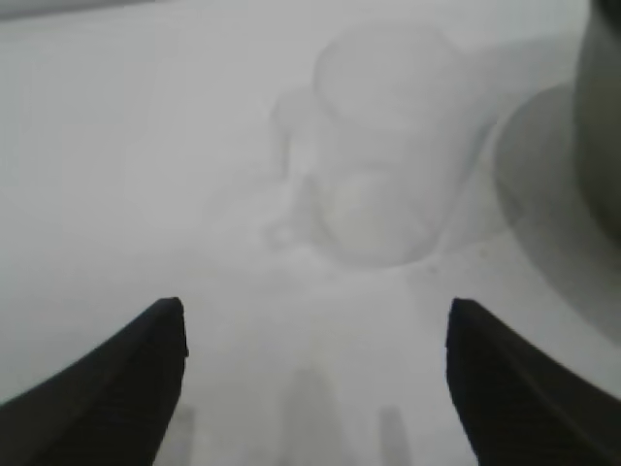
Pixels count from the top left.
Along the camera's viewing axis, pixel (134, 118) is 29.0cm out.
Along the camera's viewing axis, pixel (262, 107) is 30.0cm out.
Along the camera's viewing axis, pixel (155, 314) is 10.8cm out.
Along the camera's viewing axis, pixel (498, 142) is 28.1cm out.
Along the camera's viewing axis, pixel (83, 277) is 21.7cm out.
